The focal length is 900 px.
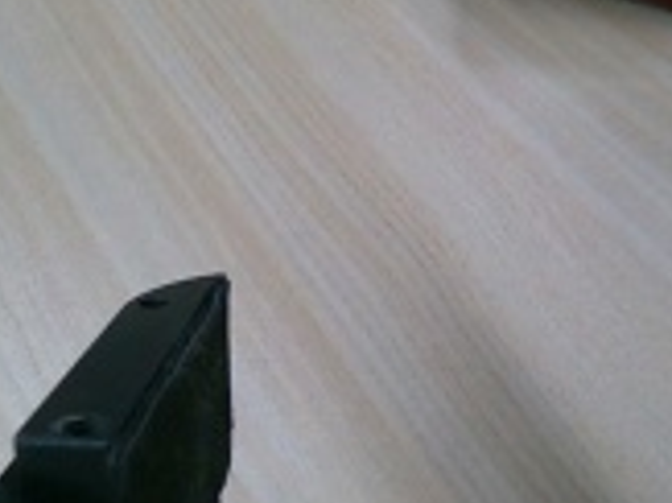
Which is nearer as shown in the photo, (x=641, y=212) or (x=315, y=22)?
(x=641, y=212)

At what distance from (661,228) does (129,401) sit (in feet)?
0.391

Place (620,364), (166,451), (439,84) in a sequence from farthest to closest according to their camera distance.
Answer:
(439,84) → (620,364) → (166,451)

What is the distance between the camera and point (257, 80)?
0.199m

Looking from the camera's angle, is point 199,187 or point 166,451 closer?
point 166,451

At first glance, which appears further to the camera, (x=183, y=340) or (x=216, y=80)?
(x=216, y=80)

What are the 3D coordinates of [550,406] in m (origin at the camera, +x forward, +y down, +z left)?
(0.156, 0.027, -0.038)

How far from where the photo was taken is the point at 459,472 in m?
0.156

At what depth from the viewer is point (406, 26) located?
0.195 m

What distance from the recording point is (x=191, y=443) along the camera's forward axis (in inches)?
3.36

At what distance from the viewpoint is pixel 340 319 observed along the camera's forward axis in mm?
172

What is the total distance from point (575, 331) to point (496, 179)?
0.035 meters

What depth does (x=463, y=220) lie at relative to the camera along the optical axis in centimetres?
17.4

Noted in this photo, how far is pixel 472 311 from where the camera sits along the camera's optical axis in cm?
16.7

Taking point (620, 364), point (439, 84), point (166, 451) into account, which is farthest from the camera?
point (439, 84)

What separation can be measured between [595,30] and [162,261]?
0.101m

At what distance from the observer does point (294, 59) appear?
0.199m

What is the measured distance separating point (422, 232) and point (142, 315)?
0.300 ft

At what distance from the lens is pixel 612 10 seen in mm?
184

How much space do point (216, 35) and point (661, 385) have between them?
12.3 cm

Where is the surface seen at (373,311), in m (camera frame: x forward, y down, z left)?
(0.171, 0.011, -0.007)

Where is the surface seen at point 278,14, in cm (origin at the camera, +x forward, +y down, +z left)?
(20.5, -5.3, 1.3)

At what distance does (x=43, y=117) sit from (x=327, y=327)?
0.288ft
